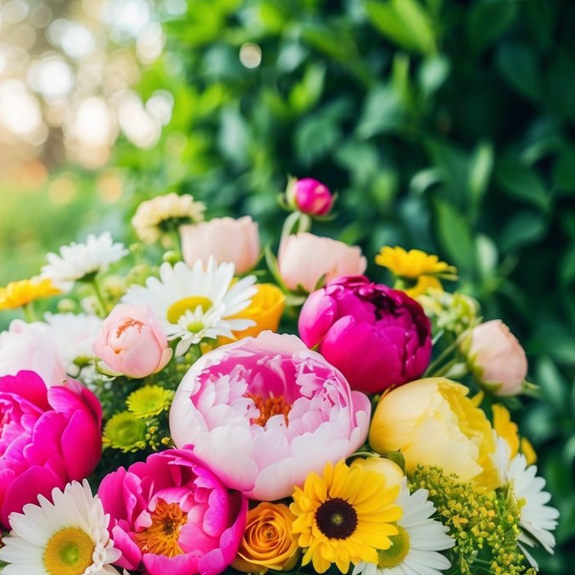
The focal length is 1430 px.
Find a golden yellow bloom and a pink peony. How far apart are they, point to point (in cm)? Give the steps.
Golden yellow bloom: at (437, 431), depth ≈ 78.6 cm
Pink peony: at (267, 415), depth ≈ 81.4 cm
Gap in the image plane ≈ 9.3 cm
Depth gap = 81.4 - 78.6 = 2.8 cm
Total distance = sqrt(gap in the image plane^2 + depth gap^2) = sqrt(9.3^2 + 2.8^2) = 9.7 cm
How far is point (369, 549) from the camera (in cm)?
75.4
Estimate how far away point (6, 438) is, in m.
0.799
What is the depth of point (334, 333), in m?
0.803
